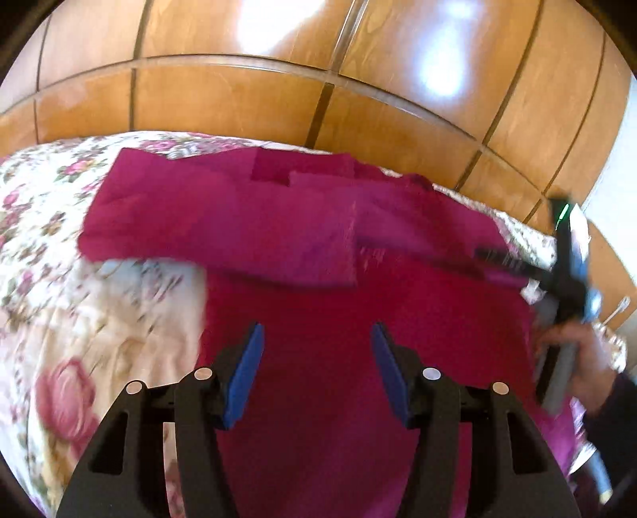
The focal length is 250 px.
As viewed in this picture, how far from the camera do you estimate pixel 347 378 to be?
0.140 m

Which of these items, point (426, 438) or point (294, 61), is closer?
point (426, 438)

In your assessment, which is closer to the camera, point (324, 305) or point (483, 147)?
point (324, 305)

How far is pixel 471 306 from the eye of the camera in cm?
21.4

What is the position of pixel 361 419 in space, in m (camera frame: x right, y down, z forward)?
(0.025, 0.090, 0.125)

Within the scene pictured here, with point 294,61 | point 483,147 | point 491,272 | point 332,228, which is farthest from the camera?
point 483,147

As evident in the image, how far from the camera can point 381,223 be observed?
230 millimetres

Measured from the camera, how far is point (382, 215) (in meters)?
0.234

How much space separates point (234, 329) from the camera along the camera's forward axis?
146 mm

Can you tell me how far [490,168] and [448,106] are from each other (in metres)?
0.226

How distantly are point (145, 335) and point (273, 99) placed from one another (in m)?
0.428

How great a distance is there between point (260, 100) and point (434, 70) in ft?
1.132

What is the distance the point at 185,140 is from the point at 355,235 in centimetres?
30.3

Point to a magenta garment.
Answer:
(279, 223)

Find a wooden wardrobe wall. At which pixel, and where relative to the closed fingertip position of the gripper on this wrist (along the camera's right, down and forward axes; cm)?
(279,96), offset (-7.1, -34.5, 23.7)

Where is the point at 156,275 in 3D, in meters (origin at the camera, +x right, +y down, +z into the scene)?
(-0.123, 0.007, 0.159)

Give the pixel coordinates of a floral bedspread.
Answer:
(60,279)

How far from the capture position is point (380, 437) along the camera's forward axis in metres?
0.119

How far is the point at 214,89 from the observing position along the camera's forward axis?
335 mm

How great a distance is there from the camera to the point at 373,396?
136mm
